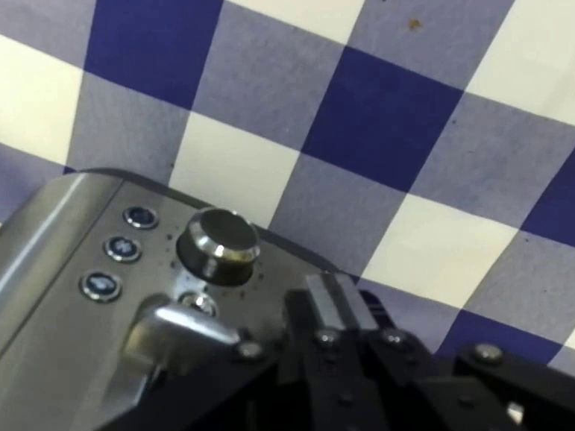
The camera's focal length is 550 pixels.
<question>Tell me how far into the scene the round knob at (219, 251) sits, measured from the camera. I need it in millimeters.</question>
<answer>about 161 mm</answer>
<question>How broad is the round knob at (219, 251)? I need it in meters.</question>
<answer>about 0.023 m</answer>
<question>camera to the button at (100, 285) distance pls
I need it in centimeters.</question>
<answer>about 15.4 cm</answer>
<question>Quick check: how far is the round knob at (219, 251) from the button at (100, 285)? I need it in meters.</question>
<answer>about 0.035 m</answer>
